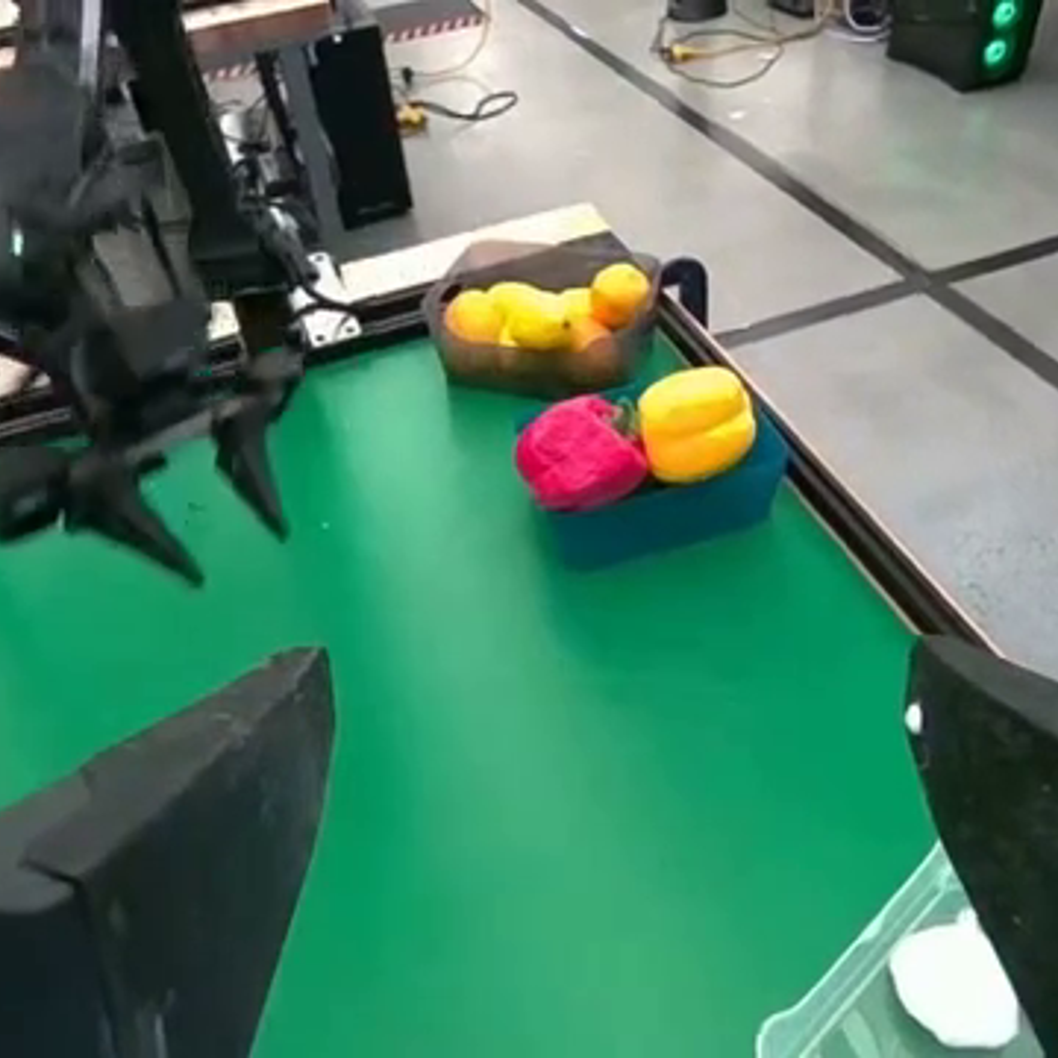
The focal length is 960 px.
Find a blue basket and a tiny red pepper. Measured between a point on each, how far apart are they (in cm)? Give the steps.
Blue basket: at (671, 515), depth ≈ 70.0 cm
Tiny red pepper: at (580, 454), depth ≈ 65.2 cm
Difference across the image ≈ 8.1 cm
Depth difference = 70.0 − 65.2 = 4.8 cm
Straight-line distance = √(difference across the image² + depth difference²) = √(8.1² + 4.8²) = 9.4 cm
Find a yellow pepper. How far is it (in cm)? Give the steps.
Location: (697, 407)
Opposite edges: (642, 440), (752, 407)
Size in the image = √((752 − 642)² + (440 − 407)²) = 115 px
Physical size ≈ 8.0 cm
Distance from the camera = focal length × physical size ÷ size in the image = 960 × 8.0 ÷ 115 = 66.8 cm
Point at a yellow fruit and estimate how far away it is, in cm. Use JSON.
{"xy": [618, 292], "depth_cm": 81.6}
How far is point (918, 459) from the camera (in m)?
1.93
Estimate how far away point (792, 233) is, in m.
2.63
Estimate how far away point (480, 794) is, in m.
0.59
